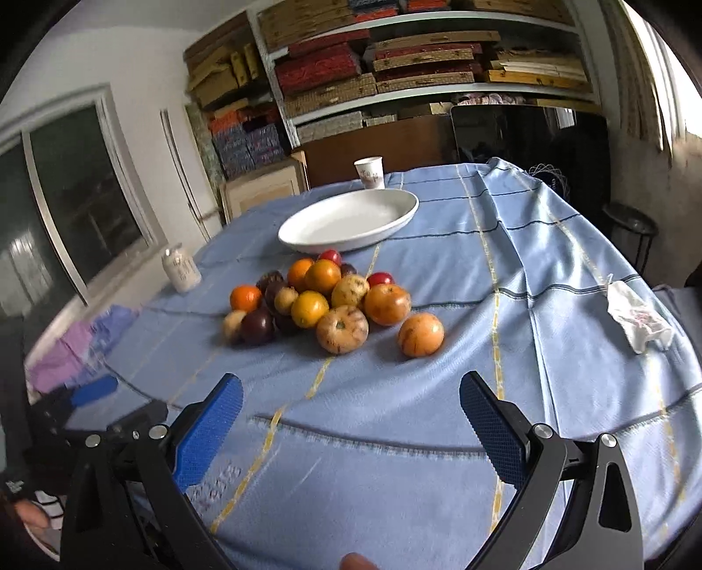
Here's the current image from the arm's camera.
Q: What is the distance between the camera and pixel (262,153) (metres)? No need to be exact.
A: 1.54
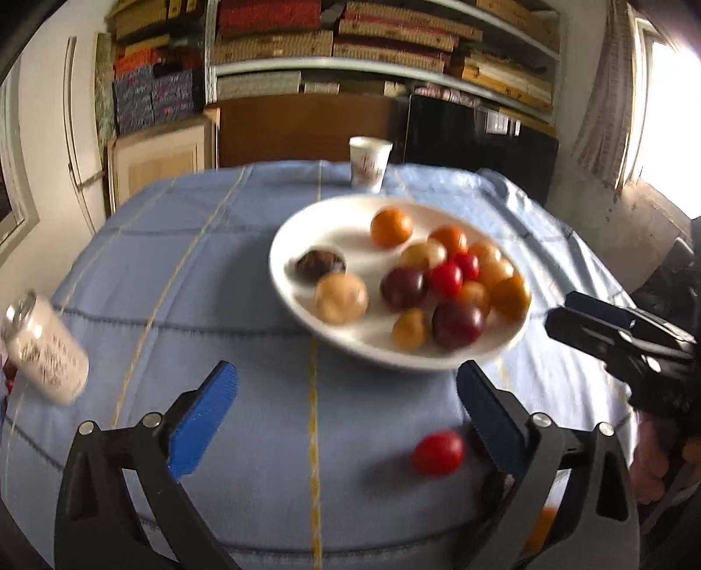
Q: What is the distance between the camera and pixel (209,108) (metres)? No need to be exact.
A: 0.92
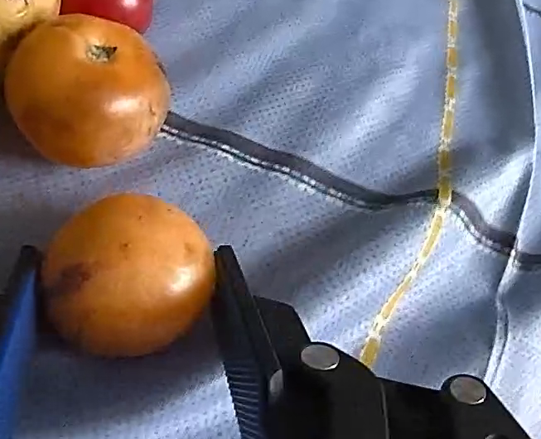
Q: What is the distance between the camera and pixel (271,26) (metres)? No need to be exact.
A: 0.19
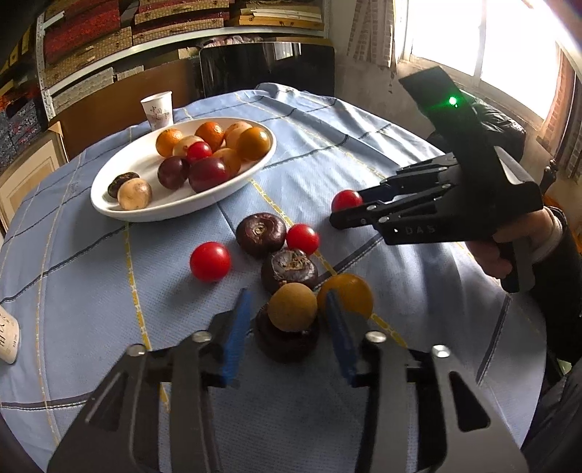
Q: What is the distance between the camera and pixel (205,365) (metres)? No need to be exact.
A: 0.06
